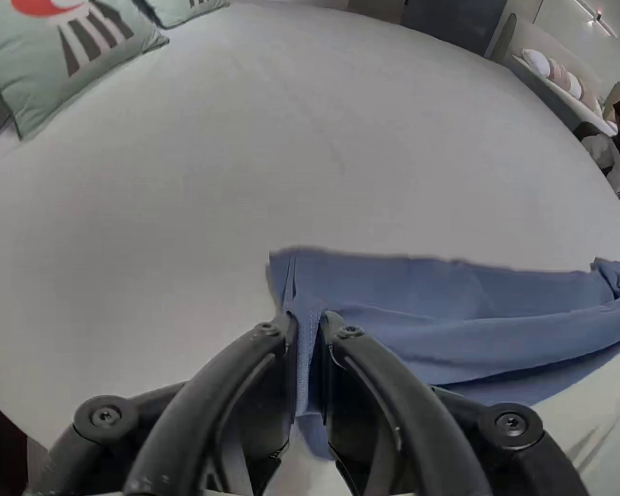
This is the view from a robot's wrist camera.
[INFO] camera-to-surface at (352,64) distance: 47.5cm
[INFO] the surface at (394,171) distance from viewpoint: 30.1cm
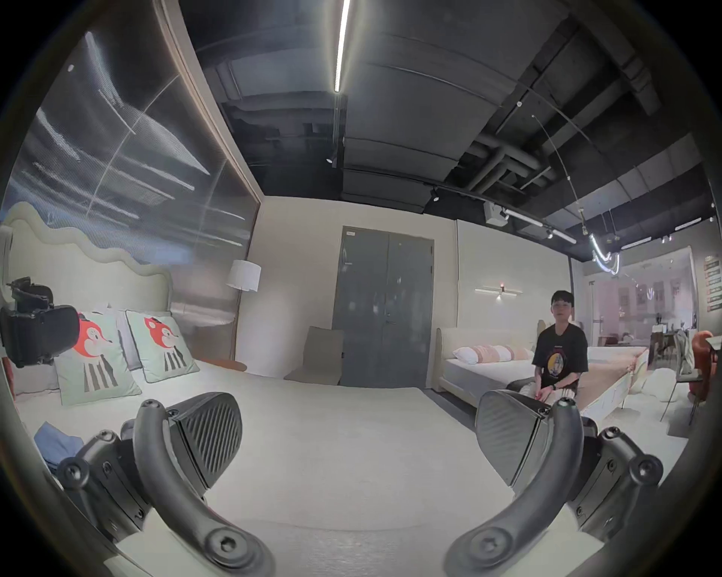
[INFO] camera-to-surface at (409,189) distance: 274.4cm
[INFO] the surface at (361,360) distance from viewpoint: 286.8cm
